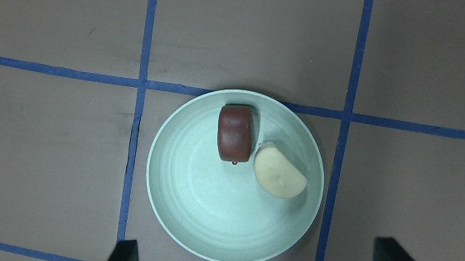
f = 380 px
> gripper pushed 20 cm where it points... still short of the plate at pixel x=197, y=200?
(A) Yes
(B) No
(A)
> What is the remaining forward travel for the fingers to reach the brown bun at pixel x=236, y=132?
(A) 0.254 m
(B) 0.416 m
(A)
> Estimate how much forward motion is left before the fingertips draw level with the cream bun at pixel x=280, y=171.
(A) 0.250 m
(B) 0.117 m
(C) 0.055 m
(A)
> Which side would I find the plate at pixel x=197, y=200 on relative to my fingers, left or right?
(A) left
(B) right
(A)
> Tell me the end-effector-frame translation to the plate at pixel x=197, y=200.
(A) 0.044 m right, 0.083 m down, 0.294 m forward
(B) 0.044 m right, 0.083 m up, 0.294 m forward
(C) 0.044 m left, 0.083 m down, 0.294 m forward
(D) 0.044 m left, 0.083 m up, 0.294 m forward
(C)
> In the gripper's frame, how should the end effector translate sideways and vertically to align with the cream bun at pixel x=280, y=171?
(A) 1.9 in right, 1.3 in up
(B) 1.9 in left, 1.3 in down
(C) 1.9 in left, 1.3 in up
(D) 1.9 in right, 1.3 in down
(D)
